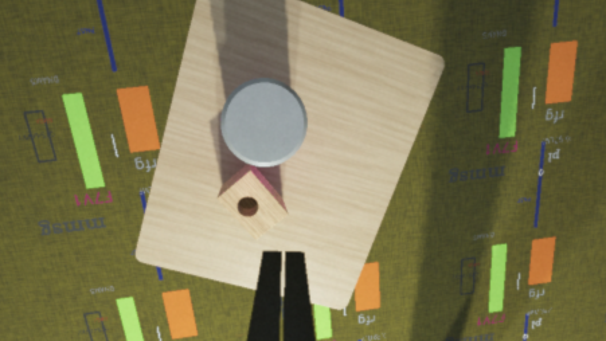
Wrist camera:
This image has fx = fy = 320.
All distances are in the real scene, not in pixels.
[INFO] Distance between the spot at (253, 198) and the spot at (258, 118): 4.8 in
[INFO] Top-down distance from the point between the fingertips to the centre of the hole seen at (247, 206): 1.6 in
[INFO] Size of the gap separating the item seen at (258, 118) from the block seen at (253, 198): 0.5 in
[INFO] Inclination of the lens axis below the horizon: 76 degrees
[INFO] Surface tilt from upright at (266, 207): 89 degrees
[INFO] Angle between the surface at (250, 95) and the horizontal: 0 degrees
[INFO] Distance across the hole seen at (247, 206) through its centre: 0.9 in
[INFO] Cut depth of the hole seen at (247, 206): 1.2 in
